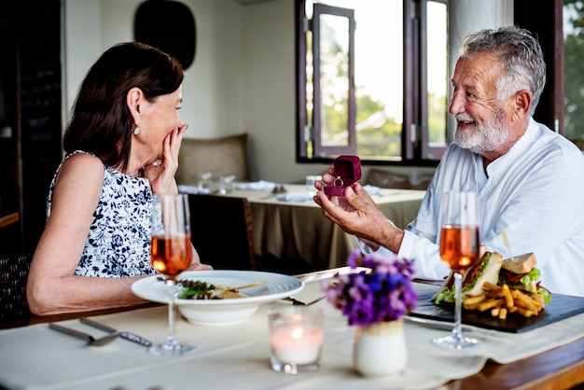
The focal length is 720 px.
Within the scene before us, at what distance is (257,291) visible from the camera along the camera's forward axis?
4.80 ft

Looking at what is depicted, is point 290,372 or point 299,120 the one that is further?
point 299,120

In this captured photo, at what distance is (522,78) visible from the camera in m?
2.18

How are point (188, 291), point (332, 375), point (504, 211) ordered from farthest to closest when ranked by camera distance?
point (504, 211), point (188, 291), point (332, 375)

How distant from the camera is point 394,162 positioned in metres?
6.27

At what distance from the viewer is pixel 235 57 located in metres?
7.66

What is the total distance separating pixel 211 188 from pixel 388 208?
1.50 metres

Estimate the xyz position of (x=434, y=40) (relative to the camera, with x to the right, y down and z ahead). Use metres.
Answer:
(1.20, -1.30, 6.09)

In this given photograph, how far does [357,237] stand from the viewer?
2148 mm

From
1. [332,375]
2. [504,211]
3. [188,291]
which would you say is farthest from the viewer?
[504,211]

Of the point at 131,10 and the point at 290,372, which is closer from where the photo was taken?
the point at 290,372

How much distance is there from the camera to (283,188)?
477 centimetres

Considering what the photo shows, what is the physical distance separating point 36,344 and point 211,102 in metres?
6.41

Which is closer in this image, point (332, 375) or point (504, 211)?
point (332, 375)

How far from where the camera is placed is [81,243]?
1612mm

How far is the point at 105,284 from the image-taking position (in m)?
1.57

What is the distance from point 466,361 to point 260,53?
6.63 m

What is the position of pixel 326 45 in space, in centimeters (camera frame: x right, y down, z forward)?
(32, -142, 684)

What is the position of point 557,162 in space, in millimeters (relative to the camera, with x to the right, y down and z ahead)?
(746, -90, 2025)

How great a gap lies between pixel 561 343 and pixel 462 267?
21cm

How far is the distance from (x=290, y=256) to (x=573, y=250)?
216 centimetres

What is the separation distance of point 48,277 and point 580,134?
3699mm

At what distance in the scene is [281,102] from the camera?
729 centimetres
